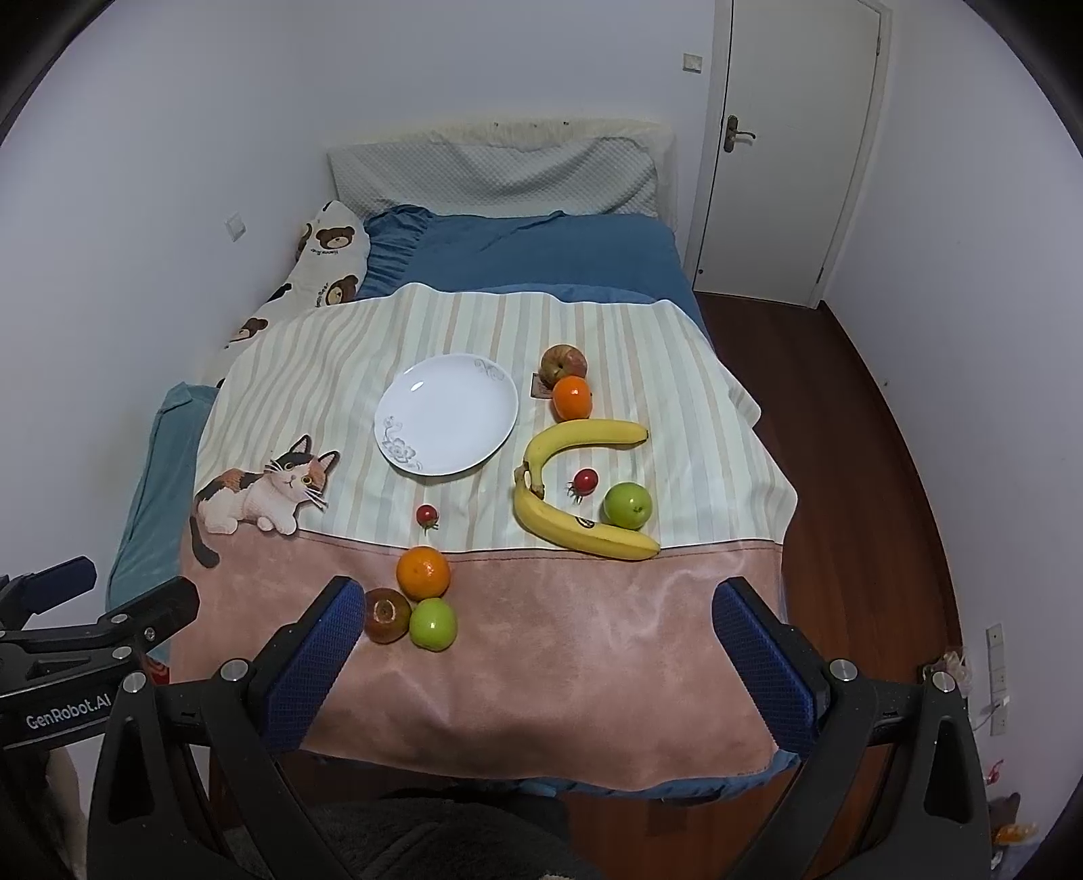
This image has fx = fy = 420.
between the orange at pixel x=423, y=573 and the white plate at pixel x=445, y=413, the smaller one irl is the orange.
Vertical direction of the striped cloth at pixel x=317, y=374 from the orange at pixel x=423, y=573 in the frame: up
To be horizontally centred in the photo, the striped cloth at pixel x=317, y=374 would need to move right.
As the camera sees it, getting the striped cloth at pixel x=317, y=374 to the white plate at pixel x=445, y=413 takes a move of 23.9 centimeters right, 8.0 centimeters down and 3.0 centimeters back.
